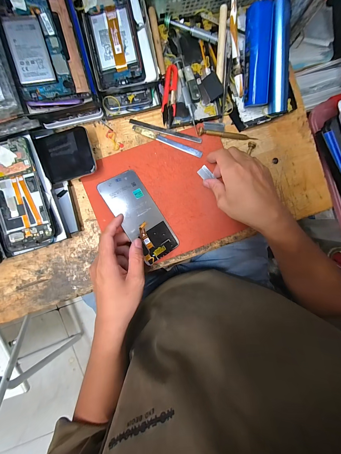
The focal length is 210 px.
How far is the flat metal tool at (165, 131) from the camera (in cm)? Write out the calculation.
Edge pixels: (129, 121), (202, 141)
True size across the view ≈ 13.4 cm
Size in pixels = √((202 - 129)² + (141 - 121)²) = 76 px
Distance = focal length × true size / size in pixels = 210 × 13.4 / 76 = 37.0 cm
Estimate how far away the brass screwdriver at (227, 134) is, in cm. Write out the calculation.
Edge pixels: (197, 129), (257, 139)
True size across the view ≈ 10.8 cm
Size in pixels = √((257 - 197)² + (139 - 129)²) = 61 px
Distance = focal length × true size / size in pixels = 210 × 10.8 / 61 = 37.2 cm
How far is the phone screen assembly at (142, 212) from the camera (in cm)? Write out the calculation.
Edge pixels: (113, 177), (165, 256)
True size across the view ≈ 15.8 cm
Size in pixels = √((165 - 113)² + (256 - 177)²) = 95 px
Distance = focal length × true size / size in pixels = 210 × 15.8 / 95 = 34.9 cm
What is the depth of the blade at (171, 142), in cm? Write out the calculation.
Edge pixels: (132, 126), (202, 155)
True size across the view ≈ 13.2 cm
Size in pixels = √((202 - 132)² + (155 - 126)²) = 76 px
Distance = focal length × true size / size in pixels = 210 × 13.2 / 76 = 36.5 cm
